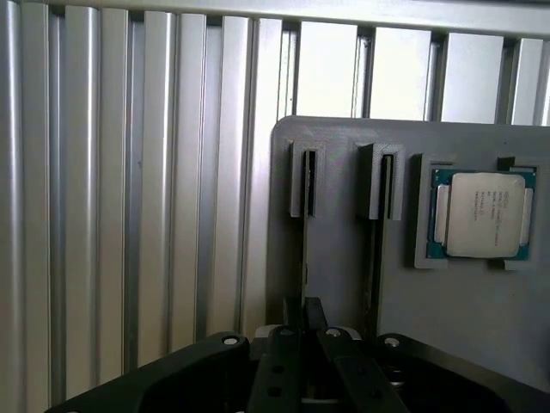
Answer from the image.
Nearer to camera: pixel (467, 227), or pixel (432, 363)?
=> Pixel (432, 363).
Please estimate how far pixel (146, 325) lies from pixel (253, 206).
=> 8.9 cm.
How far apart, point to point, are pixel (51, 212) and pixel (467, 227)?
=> 21.7 cm.
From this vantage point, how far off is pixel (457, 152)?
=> 17.7 cm.
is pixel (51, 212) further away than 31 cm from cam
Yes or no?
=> No.
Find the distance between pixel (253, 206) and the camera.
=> 18.2 cm.
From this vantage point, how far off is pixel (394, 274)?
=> 18.1 cm.
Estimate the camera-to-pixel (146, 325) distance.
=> 18.7 cm.
